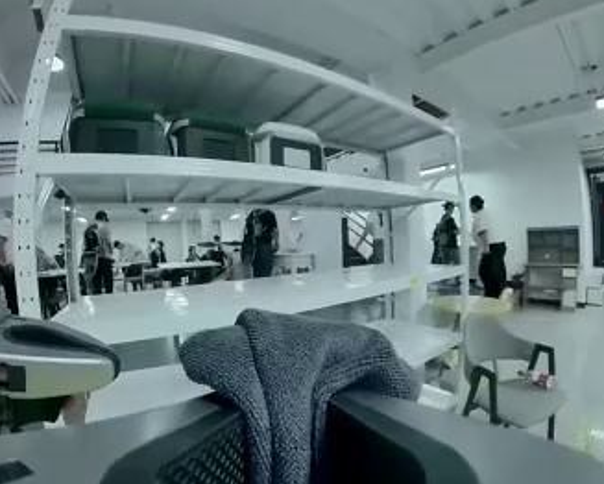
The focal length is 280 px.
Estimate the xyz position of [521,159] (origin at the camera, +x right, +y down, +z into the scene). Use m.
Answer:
(3.796, -1.439, 4.042)

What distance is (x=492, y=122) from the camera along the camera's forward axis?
3.282 m

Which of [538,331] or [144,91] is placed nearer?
[144,91]

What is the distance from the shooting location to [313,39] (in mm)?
1741

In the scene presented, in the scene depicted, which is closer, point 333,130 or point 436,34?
point 333,130

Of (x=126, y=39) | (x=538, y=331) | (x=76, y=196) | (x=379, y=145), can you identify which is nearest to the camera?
(x=126, y=39)

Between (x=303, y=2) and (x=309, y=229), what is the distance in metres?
3.329

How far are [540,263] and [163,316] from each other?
209.80 inches

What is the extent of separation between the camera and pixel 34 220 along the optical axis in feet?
1.672

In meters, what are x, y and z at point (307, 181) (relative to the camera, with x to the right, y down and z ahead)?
(0.019, -0.202, 0.926)

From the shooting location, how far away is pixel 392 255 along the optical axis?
6.722 feet

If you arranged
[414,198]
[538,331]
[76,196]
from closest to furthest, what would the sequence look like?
[76,196] → [414,198] → [538,331]

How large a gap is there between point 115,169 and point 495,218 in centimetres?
559.6

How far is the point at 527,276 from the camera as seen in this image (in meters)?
3.990

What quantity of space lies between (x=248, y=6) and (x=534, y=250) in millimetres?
5138

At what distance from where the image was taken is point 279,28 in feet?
5.292

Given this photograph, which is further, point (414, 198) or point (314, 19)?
point (314, 19)

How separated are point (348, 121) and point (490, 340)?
142.1 centimetres

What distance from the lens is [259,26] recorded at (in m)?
1.552

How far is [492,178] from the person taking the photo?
4.540 metres

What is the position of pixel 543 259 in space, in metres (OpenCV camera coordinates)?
(3.977, 0.261, 3.771)

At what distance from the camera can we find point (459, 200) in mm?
1545

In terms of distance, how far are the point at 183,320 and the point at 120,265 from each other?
502.6cm
